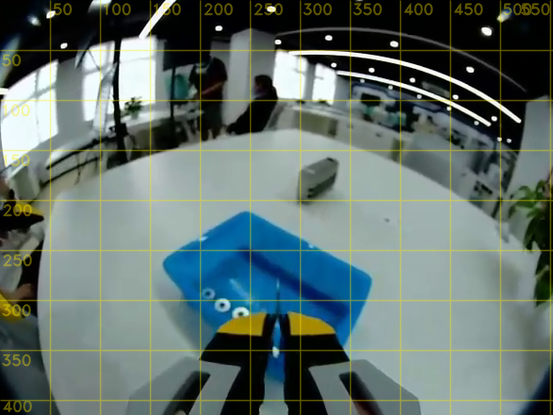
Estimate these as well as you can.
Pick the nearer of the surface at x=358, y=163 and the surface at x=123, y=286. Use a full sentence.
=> Of the surface at x=358, y=163 and the surface at x=123, y=286, the shallower in depth is the surface at x=123, y=286.
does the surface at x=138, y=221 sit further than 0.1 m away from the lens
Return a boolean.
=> true
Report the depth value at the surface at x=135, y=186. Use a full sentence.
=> From where the picture was taken, the surface at x=135, y=186 is about 0.395 m away.
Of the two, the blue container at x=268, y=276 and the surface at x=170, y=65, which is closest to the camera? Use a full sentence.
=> Between the blue container at x=268, y=276 and the surface at x=170, y=65, the lens is nearest to the blue container at x=268, y=276.
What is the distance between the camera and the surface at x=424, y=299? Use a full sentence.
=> The surface at x=424, y=299 has a depth from the camera of 0.202 m.
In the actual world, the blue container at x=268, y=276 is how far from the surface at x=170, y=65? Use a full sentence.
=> The surface at x=170, y=65 lies at a distance from the blue container at x=268, y=276 of about 1.787 m.
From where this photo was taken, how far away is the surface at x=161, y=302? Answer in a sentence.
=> The distance between the camera and the surface at x=161, y=302 comes out to 0.178 m.
